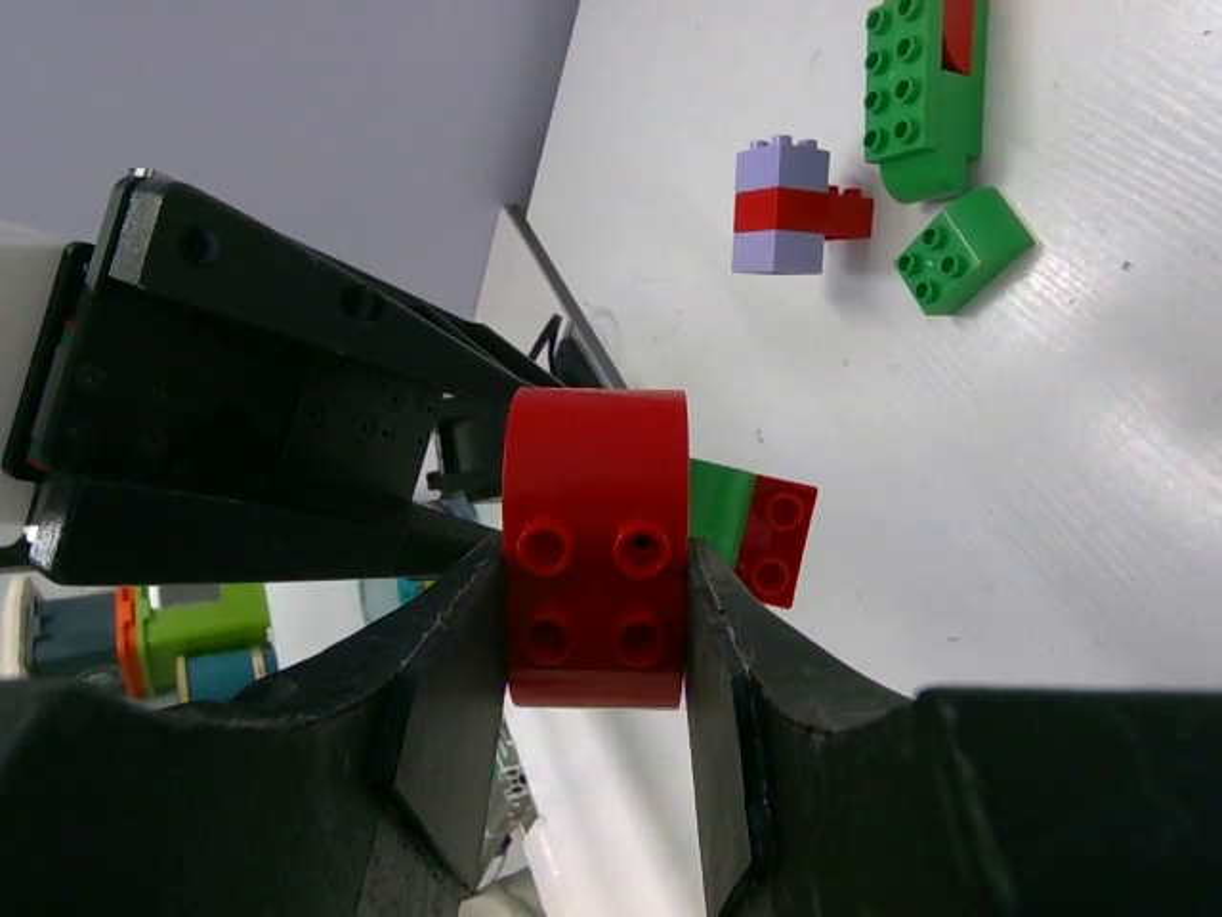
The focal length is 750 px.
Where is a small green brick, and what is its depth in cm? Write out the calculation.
Pixel: (974, 239)
Opposite edges: (932, 220), (989, 282)
Apparent size = √((989 - 932)² + (282 - 220)²) = 84 px
True size ≈ 3.5 cm
Distance = focal length · true size / apparent size = 750 · 3.5 / 84 = 31.2 cm
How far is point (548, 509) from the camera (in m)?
0.13
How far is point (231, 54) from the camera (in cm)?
57.8
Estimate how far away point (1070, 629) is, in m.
0.30
